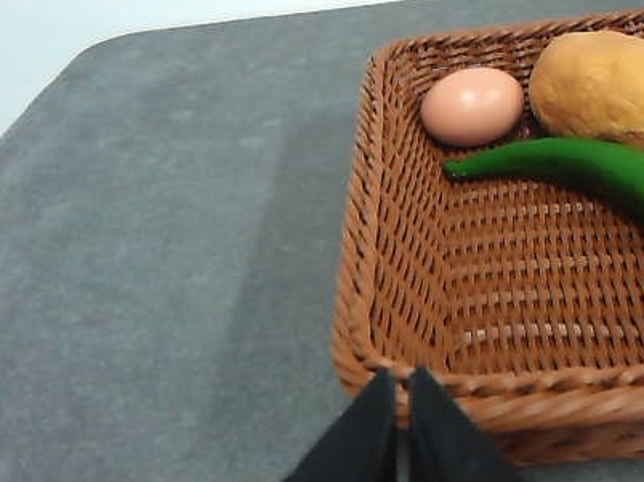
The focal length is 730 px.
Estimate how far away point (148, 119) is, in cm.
52.9
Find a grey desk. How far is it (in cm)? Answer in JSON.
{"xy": [119, 295], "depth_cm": 35.2}
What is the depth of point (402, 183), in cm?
32.7
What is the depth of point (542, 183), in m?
0.376
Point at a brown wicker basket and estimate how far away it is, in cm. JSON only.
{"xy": [407, 295], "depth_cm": 27.1}
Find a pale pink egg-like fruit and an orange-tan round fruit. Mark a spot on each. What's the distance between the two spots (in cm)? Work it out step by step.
Pale pink egg-like fruit: at (471, 106), depth ≈ 39.9 cm
Orange-tan round fruit: at (617, 90), depth ≈ 35.6 cm
Gap across the image ≈ 6.7 cm
Depth gap = 39.9 − 35.6 = 4.3 cm
Distance = √(gap across the image² + depth gap²) = √(6.7² + 4.3²) = 8.0 cm
